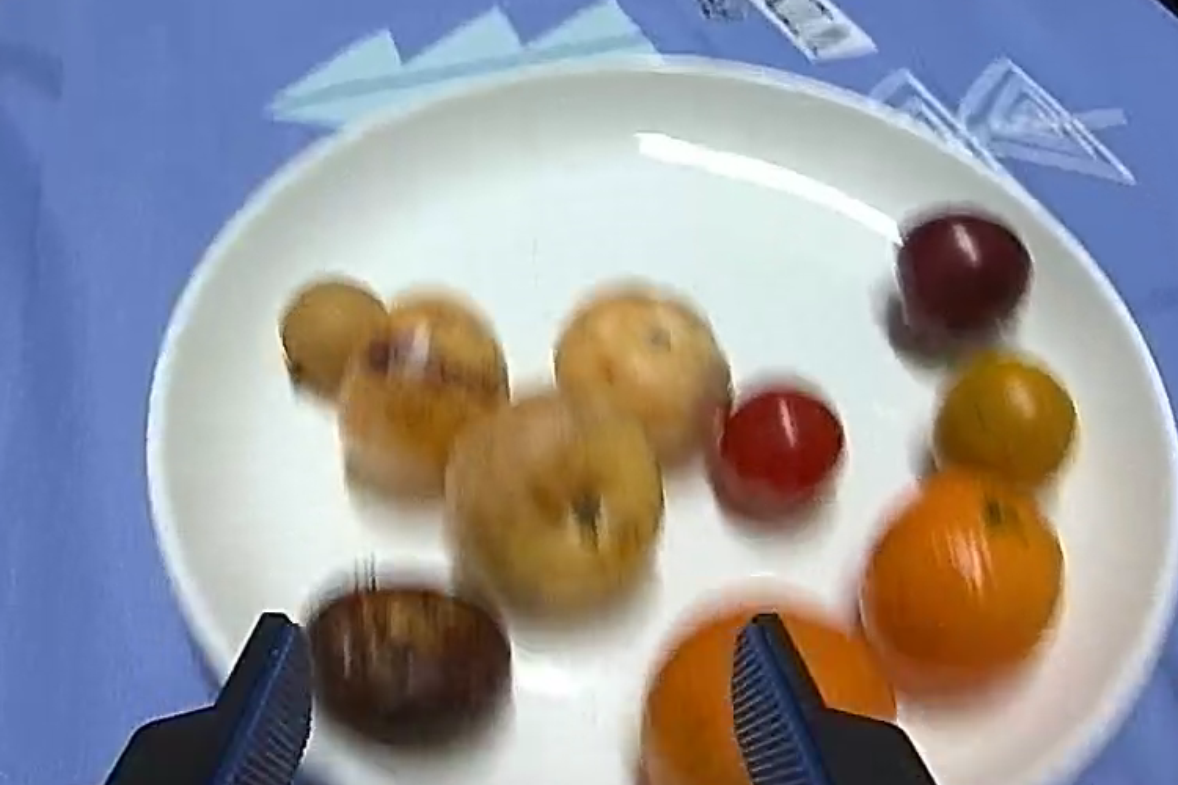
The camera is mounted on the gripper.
Moving sideways at a steady speed, the small red tomato located at (776, 449) would exit the picture slowest by heading which way, left or right? left
After a horizontal flip of this frame, like a selfie preview, where would the small red tomato located at (776, 449) appear: right or left? left
